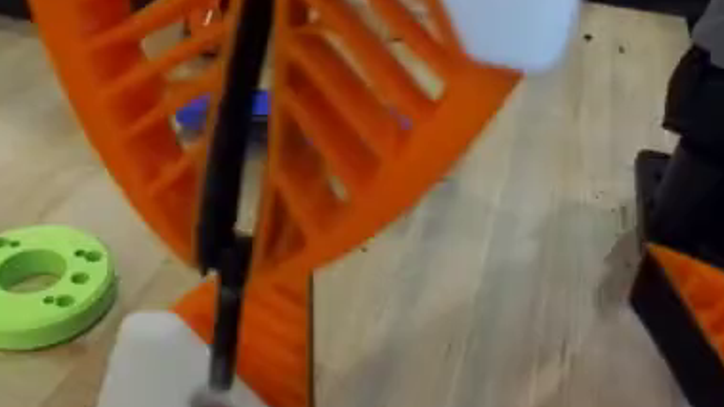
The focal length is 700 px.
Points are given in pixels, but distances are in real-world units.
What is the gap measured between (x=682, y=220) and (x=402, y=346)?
0.21 m

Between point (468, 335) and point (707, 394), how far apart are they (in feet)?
0.70

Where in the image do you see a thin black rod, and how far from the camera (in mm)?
(237, 134), 136 mm

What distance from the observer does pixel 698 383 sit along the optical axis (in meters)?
0.18

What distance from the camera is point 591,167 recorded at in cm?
57.7

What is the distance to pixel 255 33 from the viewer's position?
129 mm

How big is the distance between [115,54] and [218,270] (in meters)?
0.05

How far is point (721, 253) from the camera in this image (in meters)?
0.46

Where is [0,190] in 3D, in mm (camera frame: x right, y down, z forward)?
(-251, -10, 466)

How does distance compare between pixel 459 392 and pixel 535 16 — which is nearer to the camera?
pixel 535 16

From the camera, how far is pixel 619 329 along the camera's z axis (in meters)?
0.42

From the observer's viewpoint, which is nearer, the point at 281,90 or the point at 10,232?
the point at 281,90

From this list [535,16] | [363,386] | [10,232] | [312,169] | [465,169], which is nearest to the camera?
[535,16]

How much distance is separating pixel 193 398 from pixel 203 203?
38mm

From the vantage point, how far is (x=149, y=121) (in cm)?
13.8

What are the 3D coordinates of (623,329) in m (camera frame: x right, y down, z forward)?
(0.153, 0.075, 0.420)

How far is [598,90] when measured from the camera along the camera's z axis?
0.70 meters

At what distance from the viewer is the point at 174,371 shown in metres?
0.13
